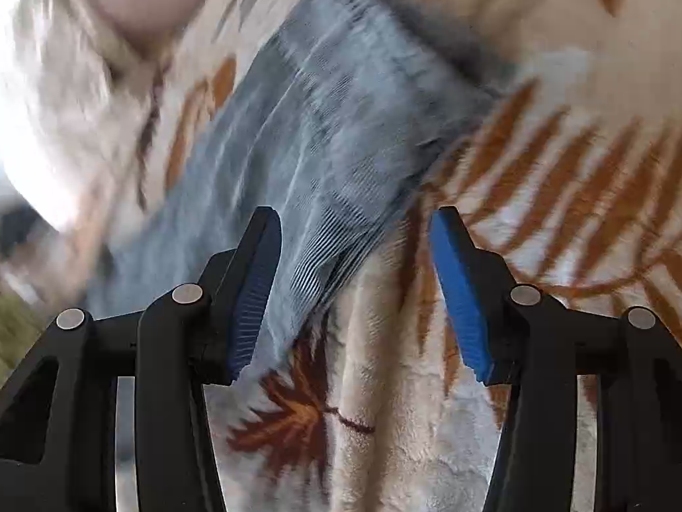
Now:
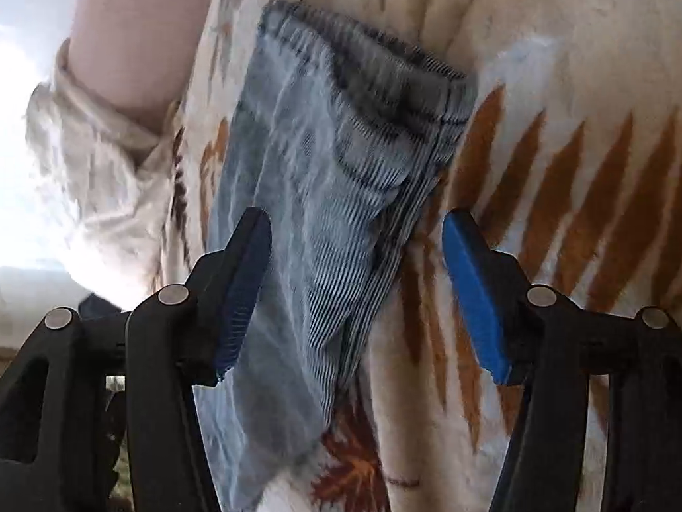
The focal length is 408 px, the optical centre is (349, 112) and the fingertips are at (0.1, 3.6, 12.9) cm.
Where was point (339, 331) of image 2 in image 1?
[337, 256]
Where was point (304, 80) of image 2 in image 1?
[351, 33]
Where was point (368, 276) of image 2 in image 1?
[379, 212]
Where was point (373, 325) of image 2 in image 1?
[369, 259]
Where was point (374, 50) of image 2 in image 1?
[430, 24]
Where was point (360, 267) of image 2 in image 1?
[372, 202]
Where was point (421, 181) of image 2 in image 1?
[453, 135]
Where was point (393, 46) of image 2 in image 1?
[448, 26]
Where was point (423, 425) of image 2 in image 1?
[393, 369]
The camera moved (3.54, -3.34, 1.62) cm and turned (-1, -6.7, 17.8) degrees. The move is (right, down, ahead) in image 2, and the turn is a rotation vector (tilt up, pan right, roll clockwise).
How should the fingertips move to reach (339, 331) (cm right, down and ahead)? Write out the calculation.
Same point in image 1: (337, 256)
Lens distortion: too large to triangulate
Estimated depth ≈ 14.3 cm
Right of the camera ≈ -0.4 cm
Down from the camera ≈ 8.6 cm
Offset = (right, down, depth) − fingertips = (-0.4, 8.6, 14.3) − (0.1, 3.6, 12.9) = (-0.5, 5.0, 1.4) cm
Between the fingers? no
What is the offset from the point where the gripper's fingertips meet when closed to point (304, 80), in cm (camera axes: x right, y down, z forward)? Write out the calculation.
Same point in image 1: (351, 33)
Lens distortion: small
With the camera's turn undone = (351, 33) rotated by (1, 6.7, -17.8) degrees = (373, 21)
Disparity in x = 373 − 304 = 69 px
Pixels from centre = 373 − 349 = 24 px
Depth = (focal length × move right − pixels from centre × move ahead) ÷ disparity = (408 × 3.54 − 24 × 1.62) ÷ 69 = (1444.32 − 38.88) ÷ 69 = 1405.44 ÷ 69 = 20.4 cm
Right of the camera = (x − centre x) × depth ÷ focal length = (304 − 349) × 20.4 ÷ 408 = -2.2 cm
Down from the camera = (y − centre y) × depth ÷ focal length = (80 − 112) × 20.4 ÷ 408 = -1.6 cm
Offset = (right, down, depth) − fingertips = (-2.2, -1.6, 20.4) − (0.1, 3.6, 12.9) = (-2.3, -5.2, 7.5) cm
Between the fingers? no
